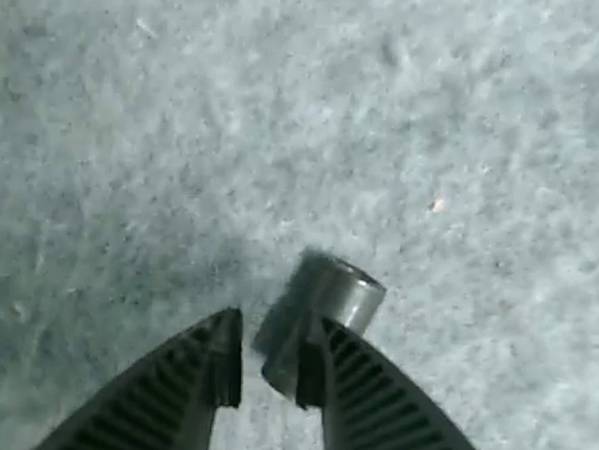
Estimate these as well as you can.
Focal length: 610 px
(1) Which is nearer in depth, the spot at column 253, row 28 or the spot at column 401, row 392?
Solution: The spot at column 401, row 392
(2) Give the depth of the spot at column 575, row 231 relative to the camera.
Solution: 14.8 centimeters
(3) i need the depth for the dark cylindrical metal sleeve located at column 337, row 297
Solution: 15.1 centimeters
